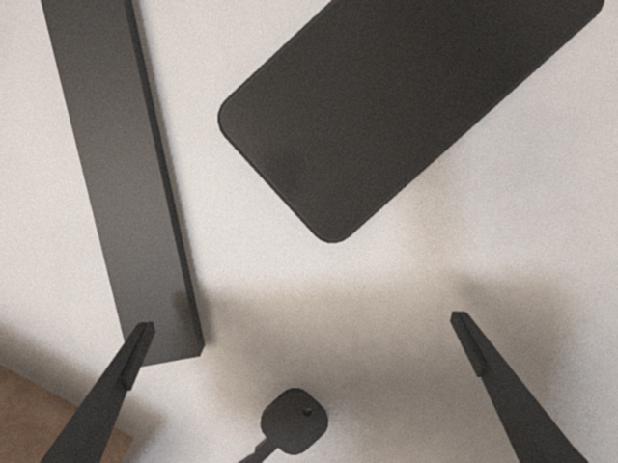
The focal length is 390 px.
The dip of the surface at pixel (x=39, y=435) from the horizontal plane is 90°.
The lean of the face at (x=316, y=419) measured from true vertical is 89°.
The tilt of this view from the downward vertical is 9°.
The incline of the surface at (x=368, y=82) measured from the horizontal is 0°.
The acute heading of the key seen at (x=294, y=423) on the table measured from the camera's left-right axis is 43°.
